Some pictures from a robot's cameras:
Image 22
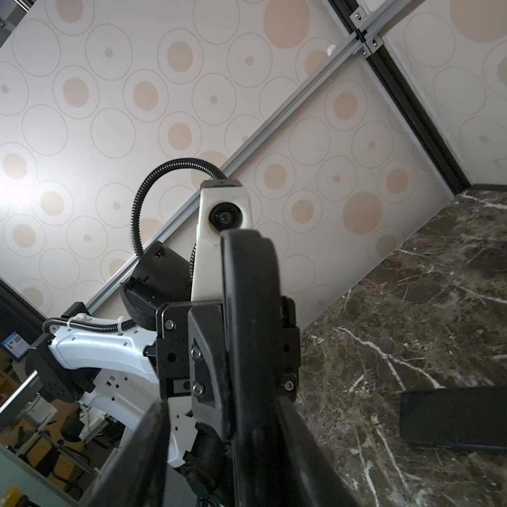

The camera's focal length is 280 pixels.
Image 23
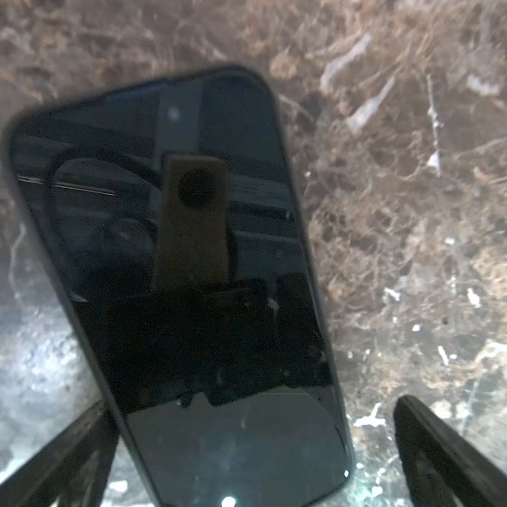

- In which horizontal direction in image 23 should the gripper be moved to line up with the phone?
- Left.
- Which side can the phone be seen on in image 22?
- Right.
